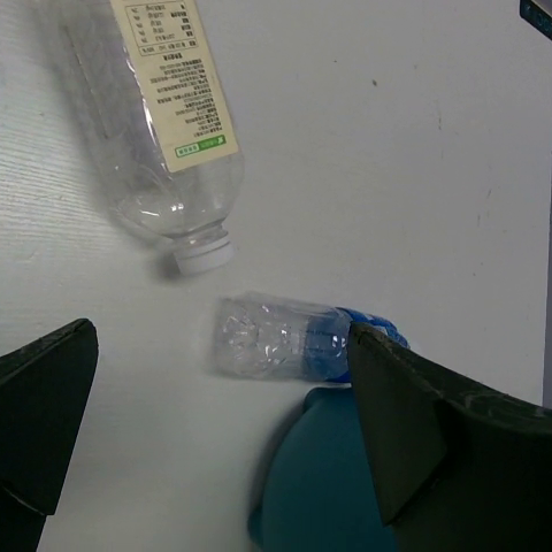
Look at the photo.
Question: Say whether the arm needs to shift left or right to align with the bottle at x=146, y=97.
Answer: left

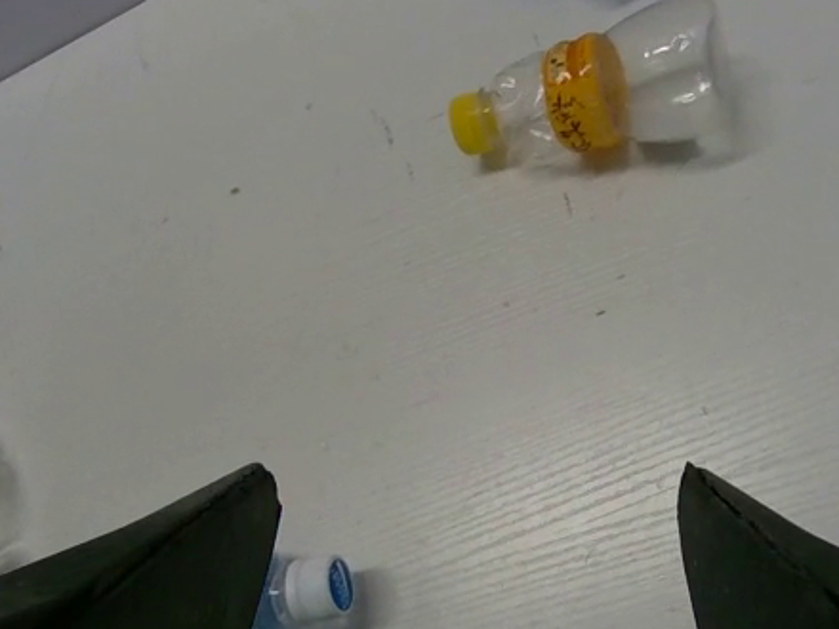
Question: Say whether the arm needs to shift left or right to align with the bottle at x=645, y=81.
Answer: right

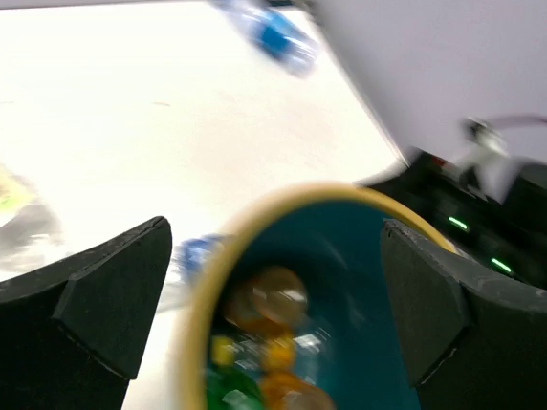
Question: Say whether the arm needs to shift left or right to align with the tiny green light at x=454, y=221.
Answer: right

